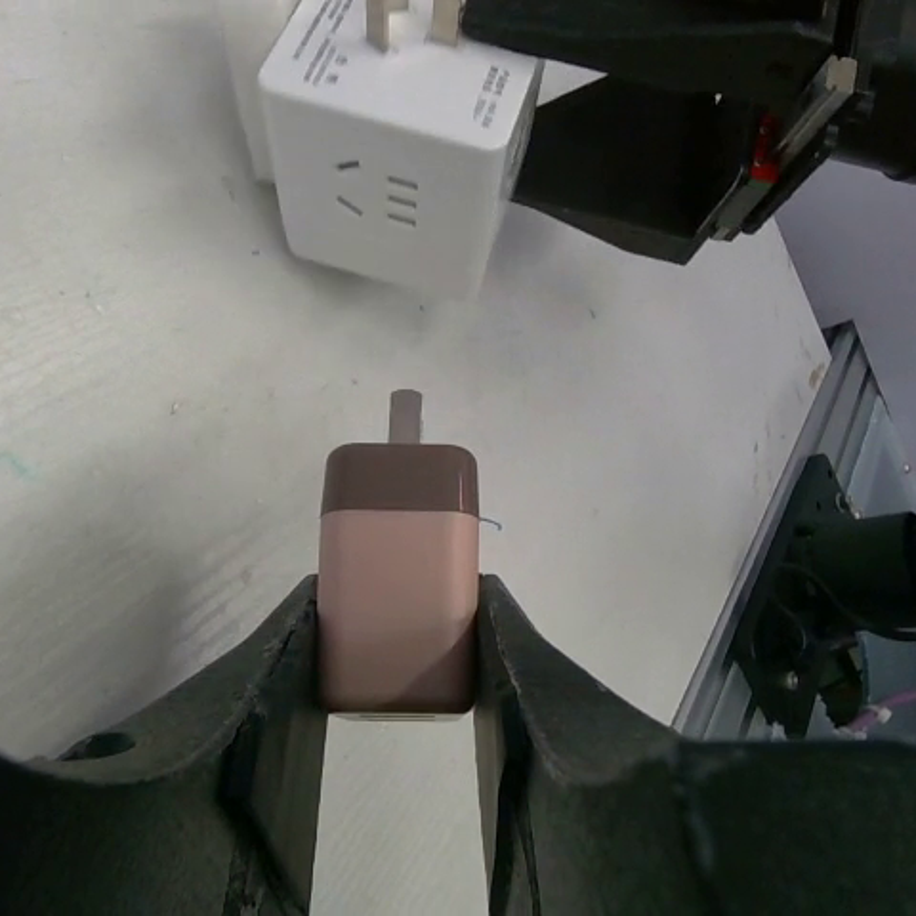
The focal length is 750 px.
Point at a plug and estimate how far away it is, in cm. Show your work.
Pixel: (399, 504)
Opposite edges: (319, 554), (478, 554)
Size in pixels = 478 − 319 = 159 px
True size ≈ 2.6 cm
Distance from the camera = focal length × true size / size in pixels = 750 × 2.6 / 159 = 12.3 cm
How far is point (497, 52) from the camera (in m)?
0.18
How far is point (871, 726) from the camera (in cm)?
46.5
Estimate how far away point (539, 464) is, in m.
0.29
